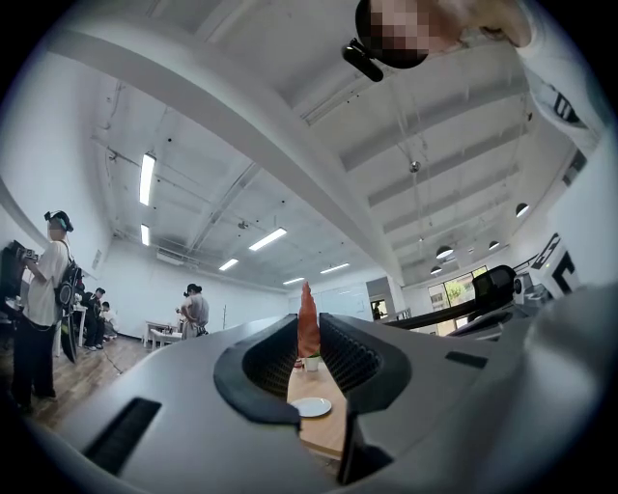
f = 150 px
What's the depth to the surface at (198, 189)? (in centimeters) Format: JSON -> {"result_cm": 252.4}
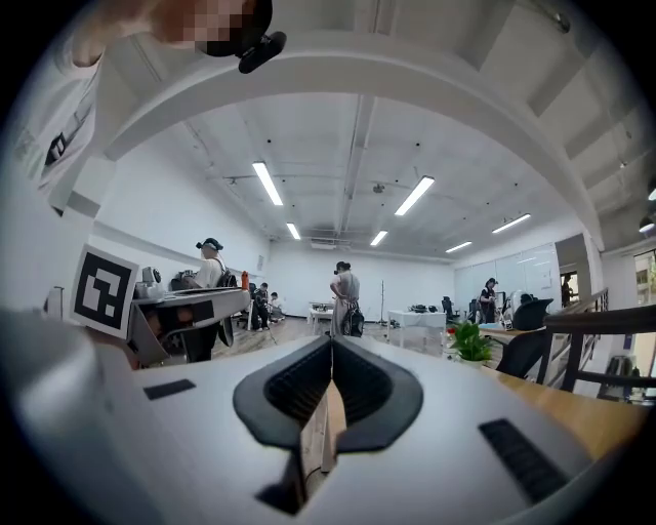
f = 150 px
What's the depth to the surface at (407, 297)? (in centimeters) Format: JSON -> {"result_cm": 569.9}
